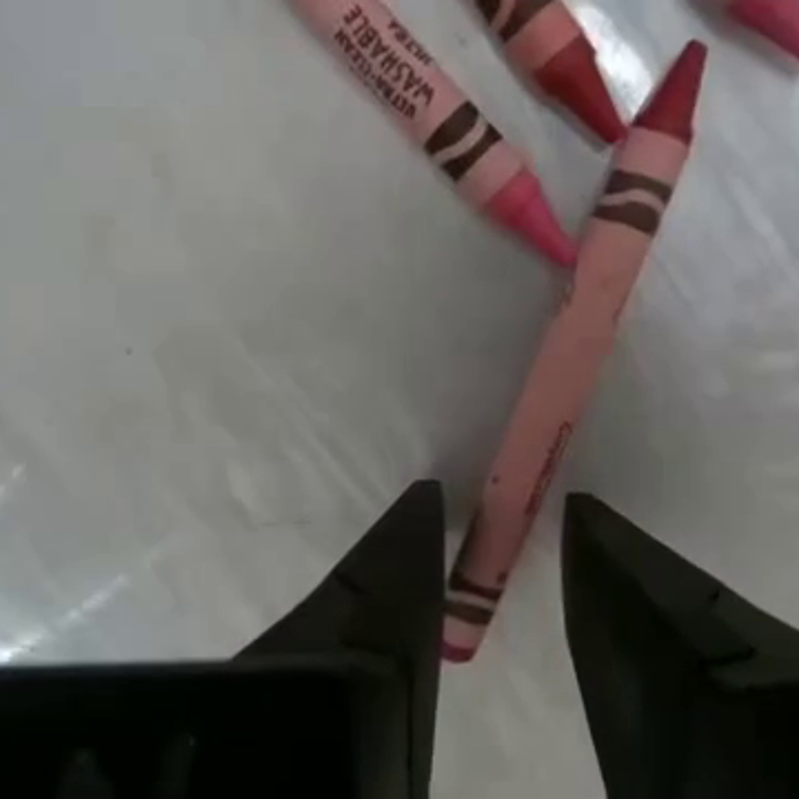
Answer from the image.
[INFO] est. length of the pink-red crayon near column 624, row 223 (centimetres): 10
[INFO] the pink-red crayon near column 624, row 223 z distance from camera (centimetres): 10
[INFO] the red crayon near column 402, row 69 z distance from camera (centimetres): 10
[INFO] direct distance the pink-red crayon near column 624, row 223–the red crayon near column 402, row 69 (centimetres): 4
